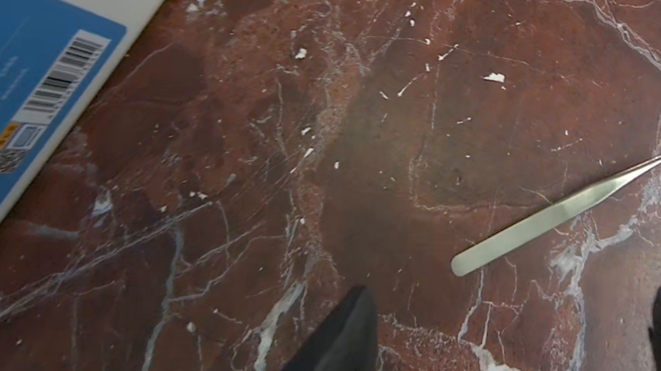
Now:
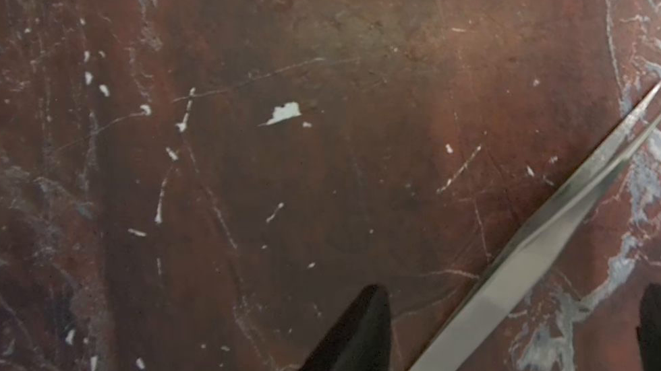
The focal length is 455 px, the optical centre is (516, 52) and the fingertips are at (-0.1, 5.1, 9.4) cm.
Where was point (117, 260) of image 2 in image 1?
[362, 103]
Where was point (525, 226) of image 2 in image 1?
[587, 187]
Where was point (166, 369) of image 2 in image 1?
[349, 175]
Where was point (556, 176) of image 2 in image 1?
[610, 171]
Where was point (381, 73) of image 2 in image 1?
[550, 83]
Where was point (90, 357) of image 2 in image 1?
[309, 147]
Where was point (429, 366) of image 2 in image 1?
[506, 237]
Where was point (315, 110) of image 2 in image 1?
[511, 83]
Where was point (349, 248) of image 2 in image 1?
[492, 157]
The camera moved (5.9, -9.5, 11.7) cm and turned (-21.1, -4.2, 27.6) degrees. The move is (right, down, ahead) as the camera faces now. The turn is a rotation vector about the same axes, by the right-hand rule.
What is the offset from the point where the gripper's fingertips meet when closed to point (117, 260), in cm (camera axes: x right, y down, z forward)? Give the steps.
In image 1: (362, 103)
Lens distortion: small
Corrected for the turn = (362, 103) rotated by (21.1, 4.2, -27.6) degrees = (398, -2)
Disparity in x = 398 − 117 = 281 px
Pixels from centre = 398 − 516 = -118 px
Depth = (focal length × move right − pixels from centre × move ahead) ÷ disparity = (455 × 5.9 − (-118) × 11.7) ÷ 281 = (2684.5 − (-1380.6)) ÷ 281 = 4065.1 ÷ 281 = 14.5 cm
Right of the camera ≈ -12.8 cm
Down from the camera ≈ 6.2 cm
From the fingertips = (right, down, depth) − fingertips = (-12.8, 6.2, 14.5) − (-0.1, 5.1, 9.4) = (-12.7, 1.1, 5.1) cm
Between the fingers? no
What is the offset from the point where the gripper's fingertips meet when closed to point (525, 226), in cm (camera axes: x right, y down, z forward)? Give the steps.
In image 1: (587, 187)
Lens distortion: small
Corrected for the turn = (587, 187) rotated by (21.1, 4.2, -27.6) degrees = (633, -33)
Disparity in y = -33 − 226 = -259 px
Pixels from centre = -33 − 52 = -85 px
Depth = (focal length × move down − pixels from centre × move ahead) ÷ disparity = (455 × (-9.5) − (-85) × 11.7) ÷ (-259) = (-4322.5 − (-994.5)) ÷ (-259) = -3328 ÷ (-259) = 12.8 cm
Right of the camera ≈ 0.2 cm
Down from the camera ≈ 4.6 cm
From the fingertips = (right, down, depth) − fingertips = (0.2, 4.6, 12.8) − (-0.1, 5.1, 9.4) = (0.3, -0.5, 3.4) cm
Between the fingers? no
